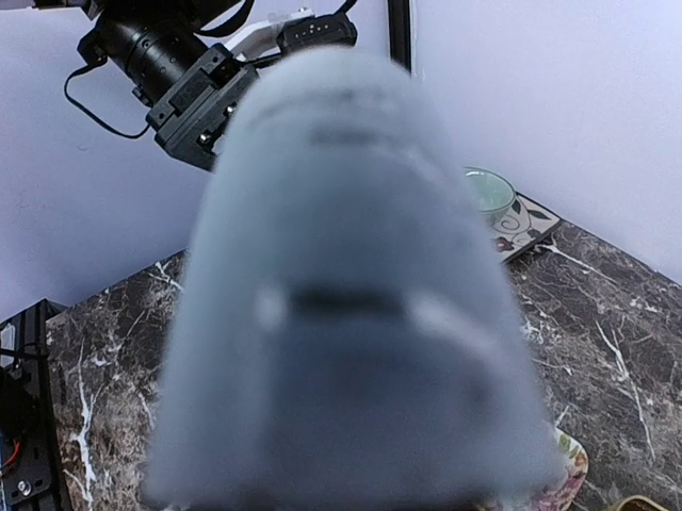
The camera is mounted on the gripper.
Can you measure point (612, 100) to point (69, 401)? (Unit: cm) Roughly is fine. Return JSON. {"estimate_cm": 76}
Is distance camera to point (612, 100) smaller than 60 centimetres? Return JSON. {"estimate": true}
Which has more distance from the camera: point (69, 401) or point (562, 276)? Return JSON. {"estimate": "point (562, 276)"}
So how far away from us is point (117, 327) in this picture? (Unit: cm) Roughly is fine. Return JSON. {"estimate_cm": 39}
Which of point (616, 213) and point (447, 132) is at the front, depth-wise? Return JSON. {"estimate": "point (616, 213)"}
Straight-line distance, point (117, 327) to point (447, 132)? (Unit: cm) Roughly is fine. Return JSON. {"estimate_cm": 63}
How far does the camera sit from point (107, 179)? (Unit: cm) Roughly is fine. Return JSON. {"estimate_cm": 43}
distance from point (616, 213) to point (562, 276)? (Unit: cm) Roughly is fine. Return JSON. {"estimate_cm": 17}
